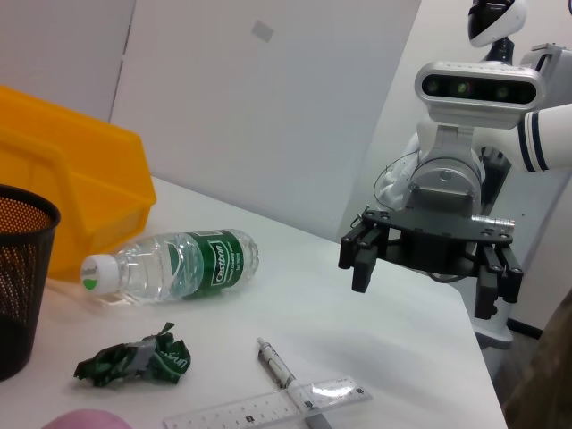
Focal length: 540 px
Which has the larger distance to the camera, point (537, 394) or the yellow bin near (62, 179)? point (537, 394)
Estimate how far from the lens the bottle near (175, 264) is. 479mm
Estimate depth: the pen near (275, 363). 444mm
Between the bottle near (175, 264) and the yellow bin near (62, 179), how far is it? 117mm
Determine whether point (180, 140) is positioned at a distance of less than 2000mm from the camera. yep
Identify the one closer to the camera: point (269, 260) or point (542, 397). point (269, 260)
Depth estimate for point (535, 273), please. 3060mm
